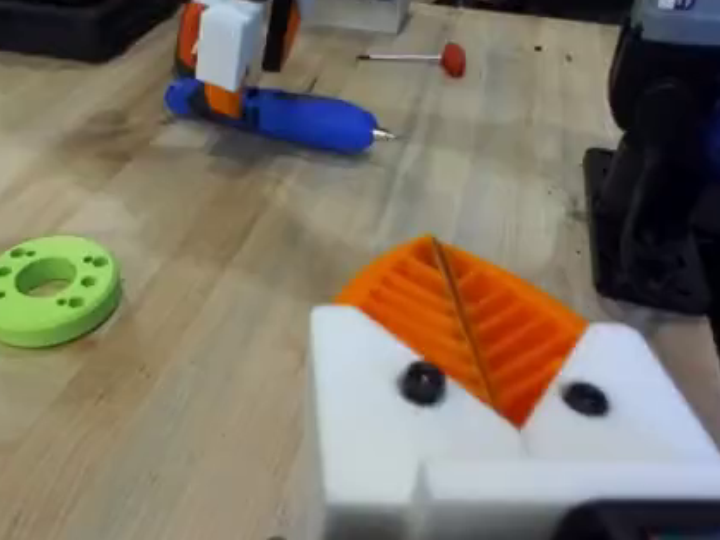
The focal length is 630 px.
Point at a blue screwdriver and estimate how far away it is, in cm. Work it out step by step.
Location: (327, 124)
Opposite edges: (165, 94), (394, 136)
Span in pixels = √((394 - 165)² + (136 - 94)²) = 233 px
Actual span ≈ 22.0 cm
Distance = focal length · actual span / span in pixels = 630 · 22.0 / 233 = 59.5 cm
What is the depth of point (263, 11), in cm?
48.6
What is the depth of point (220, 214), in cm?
49.1
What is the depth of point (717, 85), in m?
0.371
